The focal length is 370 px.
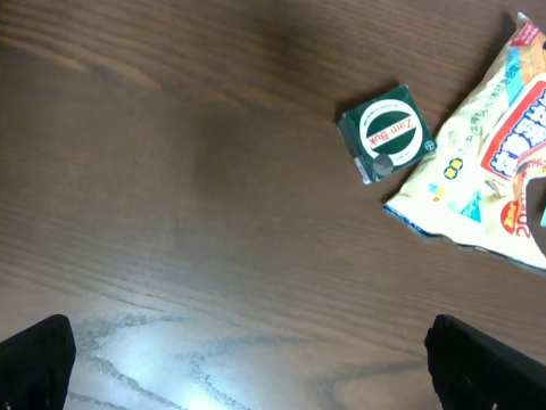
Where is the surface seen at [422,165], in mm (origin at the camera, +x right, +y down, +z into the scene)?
(129, -34, 328)

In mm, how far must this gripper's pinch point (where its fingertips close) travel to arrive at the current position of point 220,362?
228

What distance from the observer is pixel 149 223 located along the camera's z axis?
0.965ft

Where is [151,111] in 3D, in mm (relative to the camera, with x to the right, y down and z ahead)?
(-101, -78, 300)

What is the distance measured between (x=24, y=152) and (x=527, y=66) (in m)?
0.40

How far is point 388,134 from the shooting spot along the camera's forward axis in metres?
0.31

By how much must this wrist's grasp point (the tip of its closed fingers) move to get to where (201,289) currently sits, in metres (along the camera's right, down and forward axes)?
(-0.051, 0.035, 0.204)

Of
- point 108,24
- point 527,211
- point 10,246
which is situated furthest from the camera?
point 527,211

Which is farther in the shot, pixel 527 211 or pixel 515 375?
pixel 527 211

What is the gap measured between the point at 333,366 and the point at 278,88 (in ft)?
0.80

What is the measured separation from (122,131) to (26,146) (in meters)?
0.07

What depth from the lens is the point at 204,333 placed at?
0.976 feet

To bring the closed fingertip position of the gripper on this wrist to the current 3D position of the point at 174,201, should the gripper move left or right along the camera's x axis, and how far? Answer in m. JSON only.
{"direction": "left", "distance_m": 0.073}

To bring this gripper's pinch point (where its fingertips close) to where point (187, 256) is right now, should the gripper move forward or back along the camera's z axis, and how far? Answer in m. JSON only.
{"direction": "forward", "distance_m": 0.204}

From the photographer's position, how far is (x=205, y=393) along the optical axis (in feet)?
0.97

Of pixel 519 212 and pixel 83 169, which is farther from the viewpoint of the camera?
pixel 519 212

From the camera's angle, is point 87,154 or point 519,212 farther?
point 519,212

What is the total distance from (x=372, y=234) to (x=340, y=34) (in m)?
0.18

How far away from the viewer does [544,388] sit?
0.209 feet

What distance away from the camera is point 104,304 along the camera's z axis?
283 millimetres

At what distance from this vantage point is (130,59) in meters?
0.30

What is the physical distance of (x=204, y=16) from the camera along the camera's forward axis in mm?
314

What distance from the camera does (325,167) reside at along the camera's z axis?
1.071 feet

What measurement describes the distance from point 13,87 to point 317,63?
0.25 m

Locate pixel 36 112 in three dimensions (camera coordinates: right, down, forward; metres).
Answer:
(-0.189, -0.074, 0.282)

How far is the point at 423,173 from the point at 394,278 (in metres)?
0.09

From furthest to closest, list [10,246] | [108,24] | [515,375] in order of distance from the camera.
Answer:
[108,24], [10,246], [515,375]
